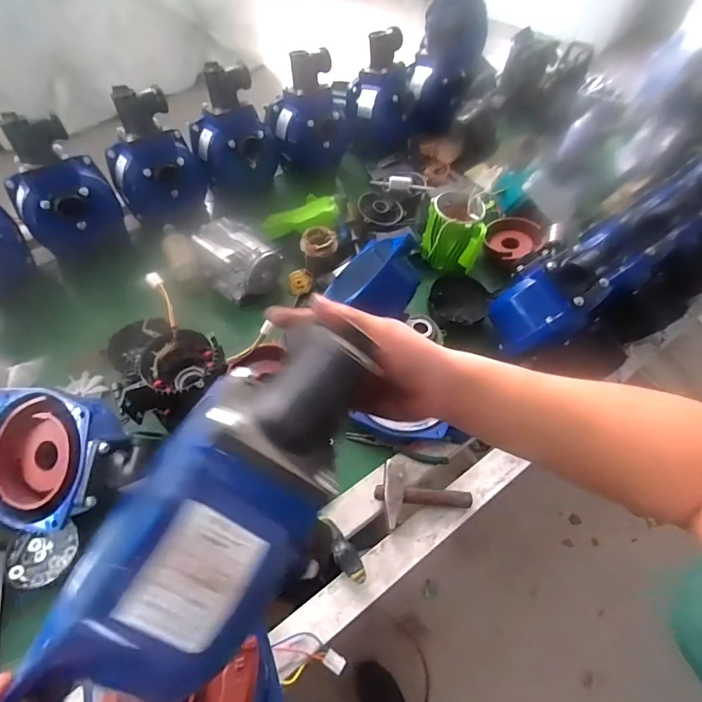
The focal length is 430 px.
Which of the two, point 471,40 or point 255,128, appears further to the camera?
point 471,40

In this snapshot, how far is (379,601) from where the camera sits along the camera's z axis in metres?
1.333

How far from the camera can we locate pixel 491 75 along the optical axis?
1528 mm

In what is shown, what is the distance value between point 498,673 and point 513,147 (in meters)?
1.527

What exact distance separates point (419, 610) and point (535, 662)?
351 millimetres

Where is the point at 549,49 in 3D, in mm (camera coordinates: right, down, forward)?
(669, -1018, 1455)

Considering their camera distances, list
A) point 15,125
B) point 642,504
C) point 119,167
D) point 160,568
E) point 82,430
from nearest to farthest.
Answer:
point 160,568 → point 642,504 → point 82,430 → point 15,125 → point 119,167

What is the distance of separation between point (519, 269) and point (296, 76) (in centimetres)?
74.2

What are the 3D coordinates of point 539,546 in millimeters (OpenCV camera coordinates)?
(631, 655, 1444)

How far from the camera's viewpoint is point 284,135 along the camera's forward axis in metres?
1.167

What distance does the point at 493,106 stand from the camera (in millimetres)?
1624

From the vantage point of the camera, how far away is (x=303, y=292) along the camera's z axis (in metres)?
1.038

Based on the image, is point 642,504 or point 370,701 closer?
point 642,504

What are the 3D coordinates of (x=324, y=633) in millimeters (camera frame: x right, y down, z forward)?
(-41, 436, 666)

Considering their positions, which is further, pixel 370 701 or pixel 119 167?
pixel 370 701

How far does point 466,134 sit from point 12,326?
4.367 ft

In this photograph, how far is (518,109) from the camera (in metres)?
1.602

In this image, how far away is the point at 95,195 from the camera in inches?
38.63

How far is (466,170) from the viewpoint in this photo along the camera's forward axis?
1387mm

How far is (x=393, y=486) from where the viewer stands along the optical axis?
2.470ft

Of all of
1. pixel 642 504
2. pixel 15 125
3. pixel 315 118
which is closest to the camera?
pixel 642 504

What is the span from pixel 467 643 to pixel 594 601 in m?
0.424

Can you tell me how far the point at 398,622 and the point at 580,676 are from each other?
1.712 feet
